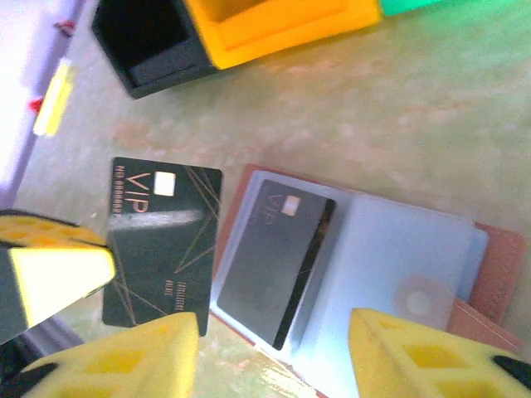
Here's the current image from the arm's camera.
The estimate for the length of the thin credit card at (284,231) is 8.4 cm.
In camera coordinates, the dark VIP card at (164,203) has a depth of 15.5 cm.
